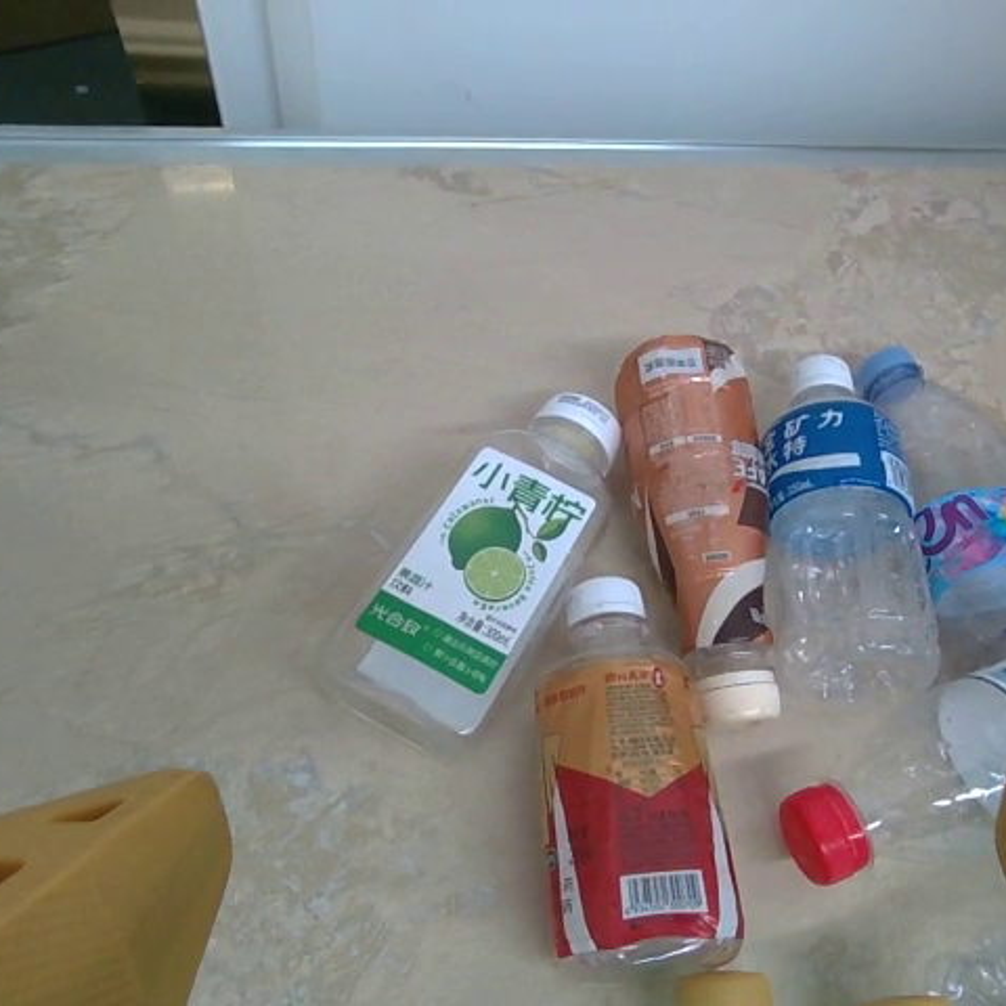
Is the loose red cap at pixel 826,833 narrow enough to fit between fingers with a 7.3 centimetres opening? (yes/no)
Yes.

Across the image, toward the loose red cap at pixel 826,833, which way does the red-labelled bottle at pixel 633,807 need to go? Left or right?
Right.

